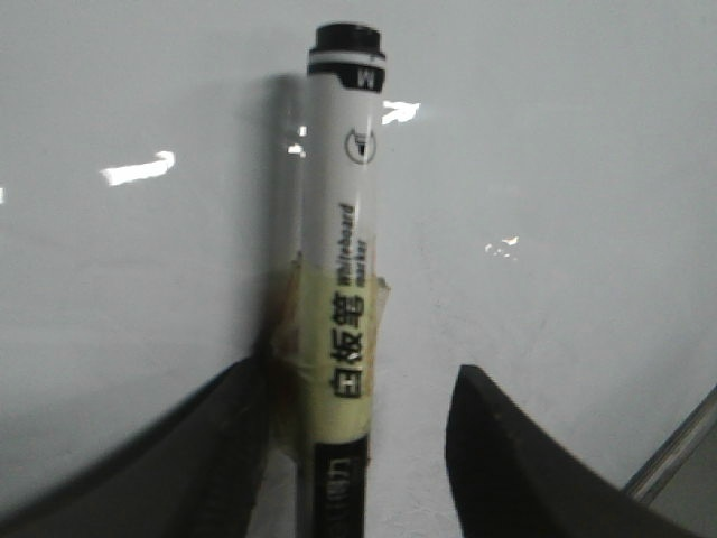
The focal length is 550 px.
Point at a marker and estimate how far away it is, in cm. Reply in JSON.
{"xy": [347, 61], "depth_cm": 9.2}
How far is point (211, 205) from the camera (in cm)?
10.6
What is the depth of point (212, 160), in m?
0.104
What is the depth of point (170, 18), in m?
0.095
